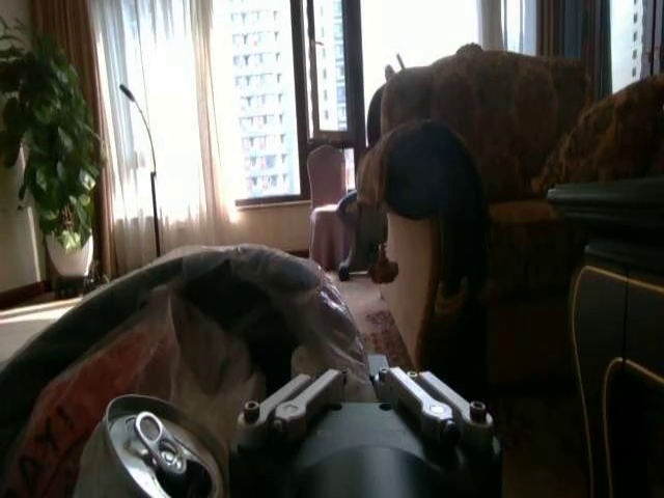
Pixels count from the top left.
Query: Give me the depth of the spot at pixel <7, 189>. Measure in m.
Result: 2.817 m.
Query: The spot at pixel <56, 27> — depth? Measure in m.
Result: 3.215 m.
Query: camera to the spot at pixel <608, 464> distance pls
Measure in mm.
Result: 535 mm.
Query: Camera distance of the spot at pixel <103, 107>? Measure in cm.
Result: 337.3 cm.
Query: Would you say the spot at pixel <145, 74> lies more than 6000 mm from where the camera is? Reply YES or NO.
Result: NO.
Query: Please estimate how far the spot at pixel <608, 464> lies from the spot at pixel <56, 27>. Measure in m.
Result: 4.515 m.
